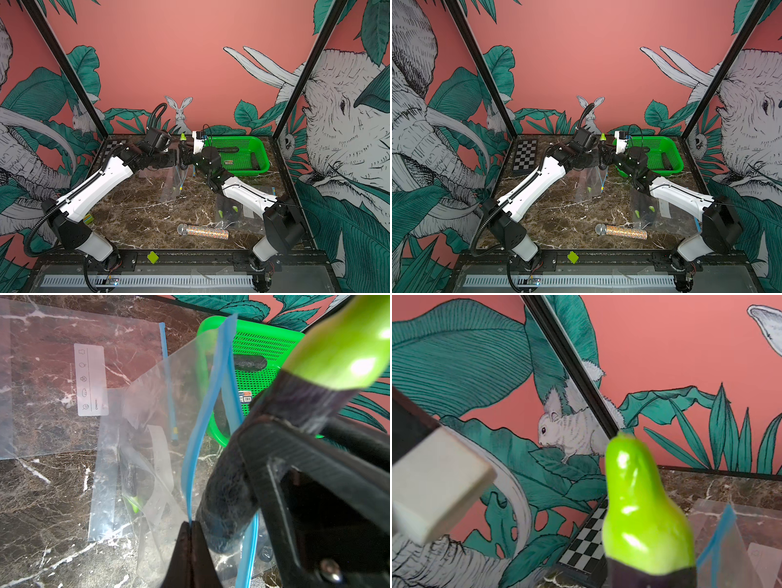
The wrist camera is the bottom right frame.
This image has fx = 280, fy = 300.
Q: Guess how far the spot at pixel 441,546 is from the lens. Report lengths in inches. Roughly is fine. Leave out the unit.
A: 24
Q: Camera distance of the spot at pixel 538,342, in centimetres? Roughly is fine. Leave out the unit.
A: 71
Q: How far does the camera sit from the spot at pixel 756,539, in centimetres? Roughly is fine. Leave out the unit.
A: 39
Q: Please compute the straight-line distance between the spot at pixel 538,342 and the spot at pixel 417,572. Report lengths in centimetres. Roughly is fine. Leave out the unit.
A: 50
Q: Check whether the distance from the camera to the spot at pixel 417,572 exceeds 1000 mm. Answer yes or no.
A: No
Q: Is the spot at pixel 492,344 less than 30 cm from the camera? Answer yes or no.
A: No
